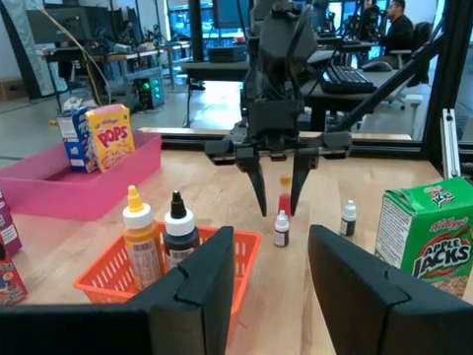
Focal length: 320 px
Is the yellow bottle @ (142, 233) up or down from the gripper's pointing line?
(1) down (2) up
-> 1
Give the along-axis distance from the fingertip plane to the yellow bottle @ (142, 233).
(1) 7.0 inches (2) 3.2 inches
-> 1
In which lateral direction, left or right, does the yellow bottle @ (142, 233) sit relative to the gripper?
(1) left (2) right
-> 1
